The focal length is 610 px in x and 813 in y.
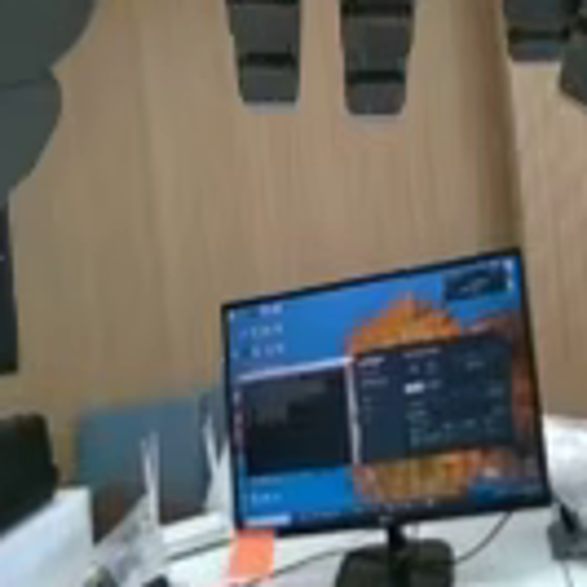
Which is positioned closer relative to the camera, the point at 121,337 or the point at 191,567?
the point at 191,567

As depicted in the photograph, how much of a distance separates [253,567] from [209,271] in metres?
1.929

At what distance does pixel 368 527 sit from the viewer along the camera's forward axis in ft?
3.410

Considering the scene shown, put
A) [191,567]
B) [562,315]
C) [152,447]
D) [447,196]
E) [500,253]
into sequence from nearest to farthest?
[500,253] < [191,567] < [152,447] < [562,315] < [447,196]

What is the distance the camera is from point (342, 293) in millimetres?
1089

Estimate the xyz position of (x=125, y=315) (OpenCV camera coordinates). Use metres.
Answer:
(-0.796, 0.079, 2.962)

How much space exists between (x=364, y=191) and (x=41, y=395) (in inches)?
67.59

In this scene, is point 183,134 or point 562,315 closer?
point 562,315

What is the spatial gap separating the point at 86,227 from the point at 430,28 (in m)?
1.776

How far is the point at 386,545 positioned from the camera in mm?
1137

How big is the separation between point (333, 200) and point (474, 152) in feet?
2.212

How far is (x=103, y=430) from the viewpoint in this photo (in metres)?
2.841

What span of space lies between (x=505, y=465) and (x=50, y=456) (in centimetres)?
93.8

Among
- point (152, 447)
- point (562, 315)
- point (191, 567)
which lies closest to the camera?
point (191, 567)

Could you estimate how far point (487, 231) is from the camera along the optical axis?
8.960 feet

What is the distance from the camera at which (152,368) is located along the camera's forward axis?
116.07 inches

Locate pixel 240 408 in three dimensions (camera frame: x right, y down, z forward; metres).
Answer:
(-0.096, 0.159, 1.126)

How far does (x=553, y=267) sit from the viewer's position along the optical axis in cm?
245.2

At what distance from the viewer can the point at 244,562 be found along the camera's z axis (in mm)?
1061

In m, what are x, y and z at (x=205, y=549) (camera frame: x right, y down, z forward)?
(-0.194, 0.427, 1.360)

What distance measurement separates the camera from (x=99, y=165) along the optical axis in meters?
2.969

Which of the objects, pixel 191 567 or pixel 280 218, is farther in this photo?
pixel 280 218

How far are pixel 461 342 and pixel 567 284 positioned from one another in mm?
1662
